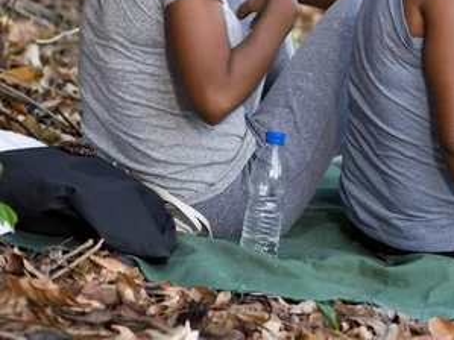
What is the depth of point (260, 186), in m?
6.35
